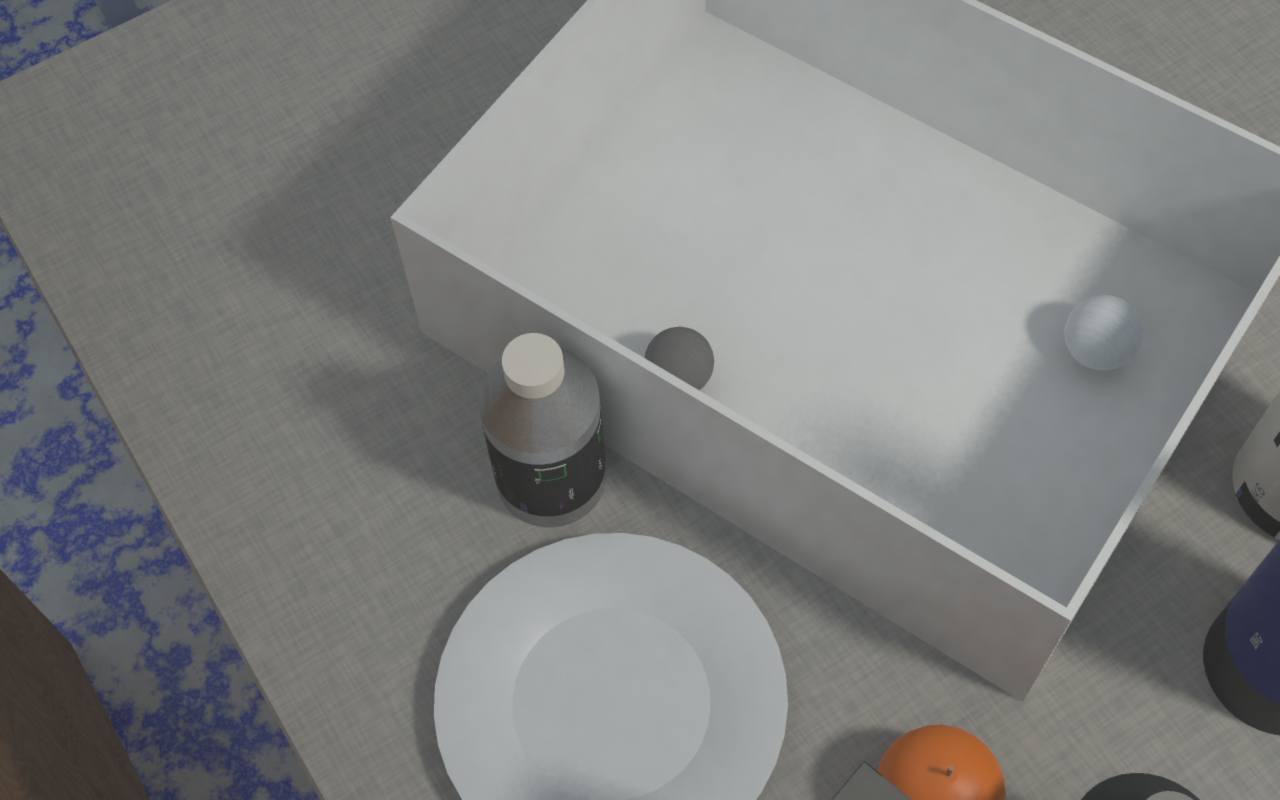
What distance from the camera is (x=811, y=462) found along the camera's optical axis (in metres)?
0.797

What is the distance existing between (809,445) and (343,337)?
0.281 metres

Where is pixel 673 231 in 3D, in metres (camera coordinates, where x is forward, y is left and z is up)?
(1.002, -0.020, 0.102)

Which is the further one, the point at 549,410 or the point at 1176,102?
the point at 1176,102

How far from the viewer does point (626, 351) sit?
82.9 cm

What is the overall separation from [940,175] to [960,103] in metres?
0.046

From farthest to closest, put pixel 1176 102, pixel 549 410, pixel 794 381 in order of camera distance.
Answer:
pixel 794 381, pixel 1176 102, pixel 549 410

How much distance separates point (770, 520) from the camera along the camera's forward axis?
878 millimetres

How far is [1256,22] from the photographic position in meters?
1.073

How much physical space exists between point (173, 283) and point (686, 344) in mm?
319

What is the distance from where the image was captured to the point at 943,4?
3.093 ft

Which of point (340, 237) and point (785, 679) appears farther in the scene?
point (340, 237)

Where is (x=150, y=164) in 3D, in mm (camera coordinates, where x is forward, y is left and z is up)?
(1038, 308, 148)

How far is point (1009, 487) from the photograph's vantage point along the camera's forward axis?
0.917 meters

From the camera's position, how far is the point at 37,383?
1849mm

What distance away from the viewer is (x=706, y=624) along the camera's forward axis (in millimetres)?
876

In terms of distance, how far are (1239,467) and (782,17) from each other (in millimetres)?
391

